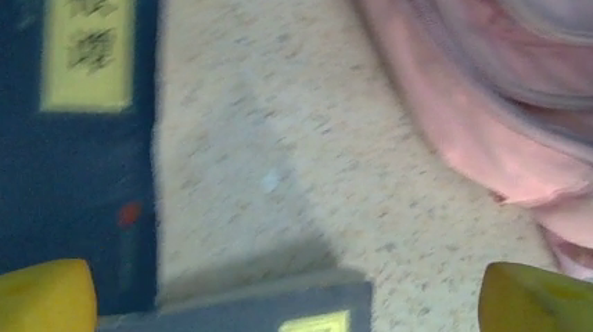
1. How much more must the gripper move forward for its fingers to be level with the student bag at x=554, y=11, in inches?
I'd say 7.4 in.
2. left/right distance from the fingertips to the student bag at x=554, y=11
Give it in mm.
Approximately 131 mm right.
